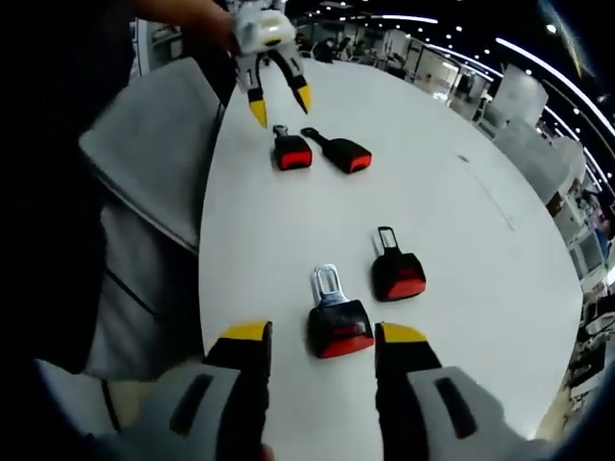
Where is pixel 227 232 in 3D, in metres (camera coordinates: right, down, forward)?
(-0.101, -0.003, 0.222)

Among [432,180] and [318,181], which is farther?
[432,180]

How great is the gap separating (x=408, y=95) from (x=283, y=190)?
948mm

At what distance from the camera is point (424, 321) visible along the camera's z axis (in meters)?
0.184

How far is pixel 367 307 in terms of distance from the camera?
7.49 inches

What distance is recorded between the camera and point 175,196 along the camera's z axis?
0.712 feet

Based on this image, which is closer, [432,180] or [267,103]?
[432,180]

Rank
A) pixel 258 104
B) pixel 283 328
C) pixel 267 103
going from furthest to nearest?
pixel 267 103
pixel 258 104
pixel 283 328

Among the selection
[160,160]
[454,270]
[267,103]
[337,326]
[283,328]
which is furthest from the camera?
[267,103]

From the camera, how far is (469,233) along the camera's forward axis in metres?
0.265

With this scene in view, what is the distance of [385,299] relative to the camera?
0.614 ft

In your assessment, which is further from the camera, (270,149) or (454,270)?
(270,149)

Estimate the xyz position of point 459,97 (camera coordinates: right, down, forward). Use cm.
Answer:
(360.1, -340.3, 314.4)

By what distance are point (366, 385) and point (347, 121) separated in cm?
49.3

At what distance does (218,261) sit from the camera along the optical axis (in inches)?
7.92

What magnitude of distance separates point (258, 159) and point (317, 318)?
255mm

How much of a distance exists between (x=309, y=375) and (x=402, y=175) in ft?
1.069

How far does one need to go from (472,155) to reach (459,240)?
0.439 m

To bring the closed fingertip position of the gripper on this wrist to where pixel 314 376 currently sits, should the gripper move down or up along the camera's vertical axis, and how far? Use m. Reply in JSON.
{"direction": "down", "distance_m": 0.063}

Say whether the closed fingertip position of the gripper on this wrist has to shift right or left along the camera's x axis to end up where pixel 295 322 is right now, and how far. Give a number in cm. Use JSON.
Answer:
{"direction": "left", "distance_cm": 2.1}

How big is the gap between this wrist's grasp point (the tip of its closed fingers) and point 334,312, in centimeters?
3.6

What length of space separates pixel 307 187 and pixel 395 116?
44.7 centimetres

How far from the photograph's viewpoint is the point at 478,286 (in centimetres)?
21.1

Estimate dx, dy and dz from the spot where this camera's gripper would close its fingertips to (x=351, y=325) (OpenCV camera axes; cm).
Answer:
(2.6, 1.1, 2.6)

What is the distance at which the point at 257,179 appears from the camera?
27.7cm

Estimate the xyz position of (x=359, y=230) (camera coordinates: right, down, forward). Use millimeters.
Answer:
(56, -6, 243)

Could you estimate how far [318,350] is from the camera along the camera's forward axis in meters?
0.151
